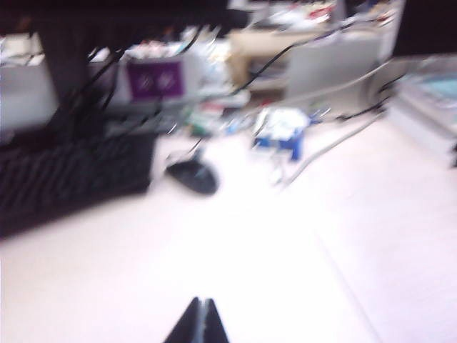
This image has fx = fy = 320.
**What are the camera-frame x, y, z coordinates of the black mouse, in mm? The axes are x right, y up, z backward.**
-70, -2, -542

